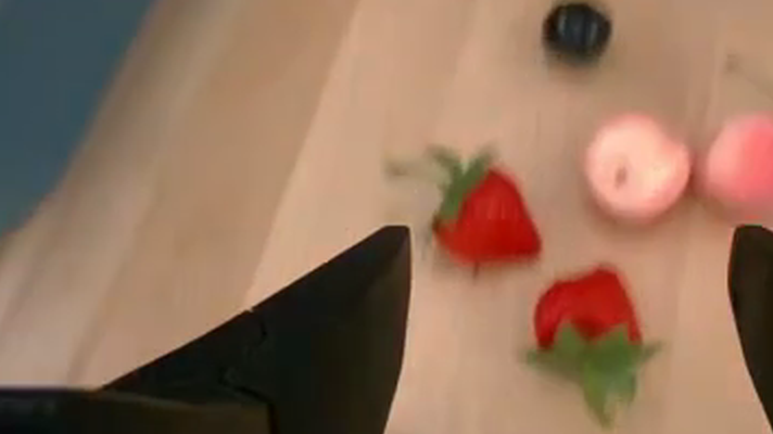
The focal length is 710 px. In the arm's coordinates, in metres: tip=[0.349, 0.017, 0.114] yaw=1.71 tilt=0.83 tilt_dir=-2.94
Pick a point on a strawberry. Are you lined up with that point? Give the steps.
Strawberry: pixel (593, 350)
Spot straight below the gripper: (550, 371)
Gap right in the image ≈ 0.013 m
Gap up in the image ≈ 0.004 m
Image right, in the arm's axes = (cos(yaw), sin(yaw)) = (cos(1.71), sin(1.71)) = (-0.139, 0.990)
Image up, in the arm's axes = (-sin(yaw), cos(yaw)) = (-0.990, -0.139)
Move = gap right × image right + gap up × image up = 0.013 × (-0.139, 0.990) + 0.004 × (-0.990, -0.139) = (-0.006, 0.012) m
New position = tip + move = (0.349, 0.017) + (-0.006, 0.012) = (0.343, 0.029) m
Length of the move = √((-0.006)² + 0.012²) = 0.013 m
Lined up (within 0.02 m)? 0.013 < 0.02, so yes
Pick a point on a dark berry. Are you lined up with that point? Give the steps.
Dark berry: pixel (578, 22)
Spot straight below the gripper: (550, 371)
Gap right in the image ≈ 0.014 m
Gap up in the image ≈ 0.117 m
Image right, in the arm's axes = (cos(yaw), sin(yaw)) = (cos(1.71), sin(1.71)) = (-0.139, 0.990)
Image up, in the arm's axes = (-sin(yaw), cos(yaw)) = (-0.990, -0.139)
Move = gap right × image right + gap up × image up = 0.014 × (-0.139, 0.990) + 0.117 × (-0.990, -0.139) = (-0.118, -0.002) m
New position = tip + move = (0.349, 0.017) + (-0.118, -0.002) = (0.231, 0.015) m
Length of the move = √((-0.118)² + (-0.002)²) = 0.118 m
Lined up (within 0.02 m)? 0.118 ≥ 0.02, so no
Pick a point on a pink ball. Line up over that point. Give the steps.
Pink ball: pixel (752, 168)
Spot straight below the gripper: (550, 371)
Gap right in the image ≈ 0.063 m
Gap up in the image ≈ 0.057 m
Image right, in the arm's axes = (cos(yaw), sin(yaw)) = (cos(1.71), sin(1.71)) = (-0.139, 0.990)
Image up, in the arm's axes = (-sin(yaw), cos(yaw)) = (-0.990, -0.139)
Move = gap right × image right + gap up × image up = 0.063 × (-0.139, 0.990) + 0.057 × (-0.990, -0.139) = (-0.065, 0.054) m
New position = tip + move = (0.349, 0.017) + (-0.065, 0.054) = (0.284, 0.071) m
Length of the move = √((-0.065)² + 0.054²) = 0.085 m
Lined up before moving (within 0.02 m)? 0.085 ≥ 0.02, so no
